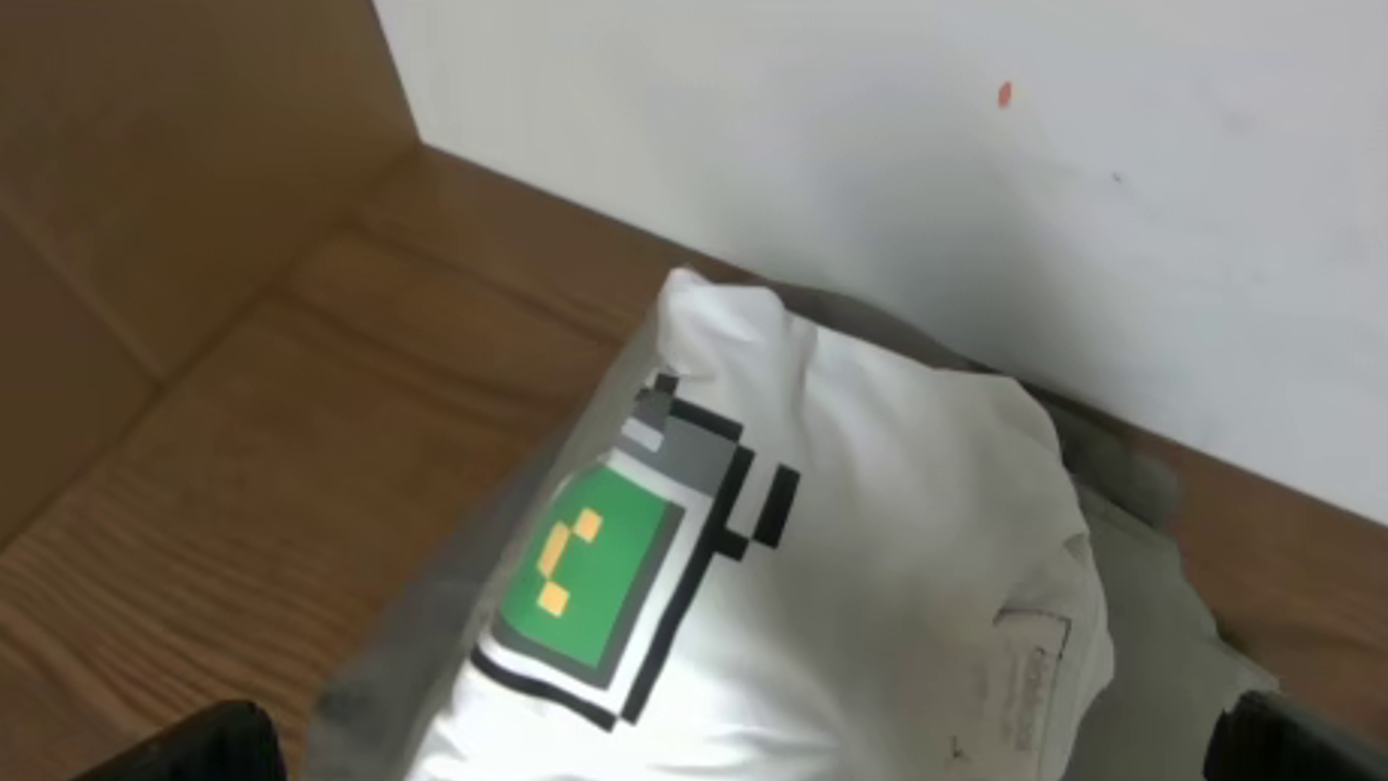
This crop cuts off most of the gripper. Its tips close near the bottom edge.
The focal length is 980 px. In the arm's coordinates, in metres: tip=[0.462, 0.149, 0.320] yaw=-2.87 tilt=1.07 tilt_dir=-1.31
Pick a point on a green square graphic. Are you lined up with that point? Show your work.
Green square graphic: pixel (604, 553)
Spot straight below the gripper: below the picture
Gap right in the picture ≈ -0.038 m
Gap up in the picture ≈ 0.110 m
Picture right, in the arm's axes = (cos(yaw), sin(yaw)) = (cos(-2.87), sin(-2.87)) = (-0.963, -0.268)
Picture up, in the arm's axes = (-sin(yaw), cos(yaw)) = (0.268, -0.963)
Move = gap right * picture right + gap up * picture up = -0.038 * (-0.963, -0.268) + 0.110 * (0.268, -0.963) = (0.066, -0.096) m
New position = tip + move = (0.462, 0.149) + (0.066, -0.096) = (0.528, 0.053) m
Distance to move = sqrt(0.066^2 + (-0.096)^2) = 0.116 m
Lined up (within 0.02 m)? 0.116 >= 0.02, so no
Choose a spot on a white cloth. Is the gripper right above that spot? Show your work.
White cloth: pixel (840, 758)
Spot straight below the gripper: below the picture
Gap right in the picture ≈ 0.038 m
Gap up in the picture ≈ 0.059 m
Picture right, in the arm's axes = (cos(yaw), sin(yaw)) = (cos(-2.87), sin(-2.87)) = (-0.963, -0.268)
Picture up, in the arm's axes = (-sin(yaw), cos(yaw)) = (0.268, -0.963)
Move = gap right * picture right + gap up * picture up = 0.038 * (-0.963, -0.268) + 0.059 * (0.268, -0.963) = (-0.021, -0.067) m
New position = tip + move = (0.462, 0.149) + (-0.021, -0.067) = (0.441, 0.082) m
Distance to move = sqrt((-0.021)^2 + (-0.067)^2) = 0.070 m
Lined up (within 0.02 m)? 0.070 >= 0.02, so no
